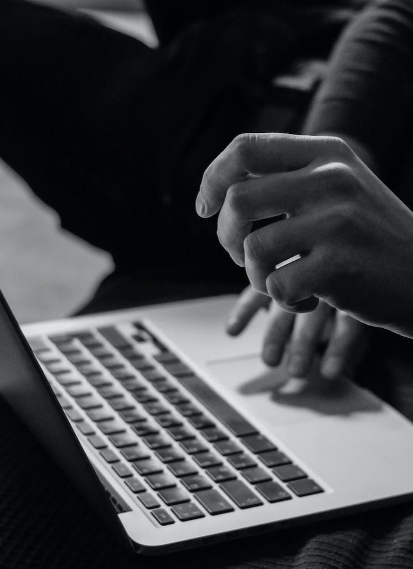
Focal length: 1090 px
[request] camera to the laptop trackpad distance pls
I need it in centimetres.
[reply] Approx. 75.2 centimeters
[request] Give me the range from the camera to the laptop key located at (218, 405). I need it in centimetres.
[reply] Approx. 73.5 centimeters
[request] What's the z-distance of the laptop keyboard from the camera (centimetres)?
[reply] Approx. 70.6 centimeters
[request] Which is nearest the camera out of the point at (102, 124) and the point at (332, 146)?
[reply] The point at (332, 146)
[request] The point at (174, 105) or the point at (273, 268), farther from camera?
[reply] The point at (174, 105)
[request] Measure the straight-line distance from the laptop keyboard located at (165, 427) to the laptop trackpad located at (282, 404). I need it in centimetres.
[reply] Approx. 9.2 centimeters
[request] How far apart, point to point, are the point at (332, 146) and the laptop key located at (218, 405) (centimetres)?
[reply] Approx. 22.8 centimeters
